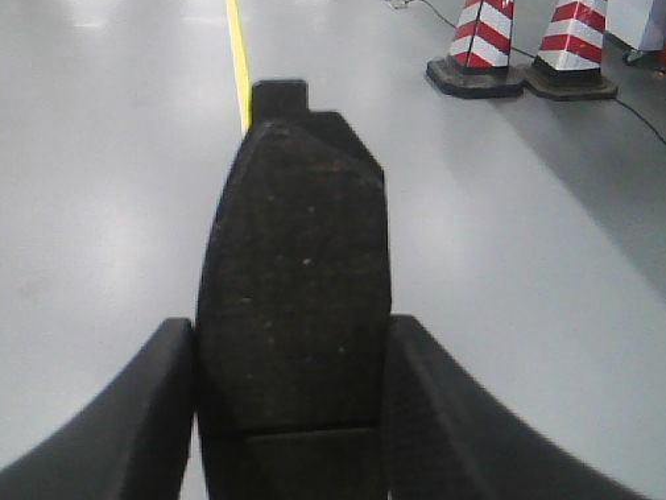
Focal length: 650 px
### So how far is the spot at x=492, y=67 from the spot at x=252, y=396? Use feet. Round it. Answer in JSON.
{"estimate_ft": 9}

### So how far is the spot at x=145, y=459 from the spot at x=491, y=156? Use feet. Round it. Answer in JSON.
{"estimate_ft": 8}

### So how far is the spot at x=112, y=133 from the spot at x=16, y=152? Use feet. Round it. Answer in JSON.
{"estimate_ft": 1}

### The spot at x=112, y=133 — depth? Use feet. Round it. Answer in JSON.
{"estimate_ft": 7}

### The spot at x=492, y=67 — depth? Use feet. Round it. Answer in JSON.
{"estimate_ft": 9}

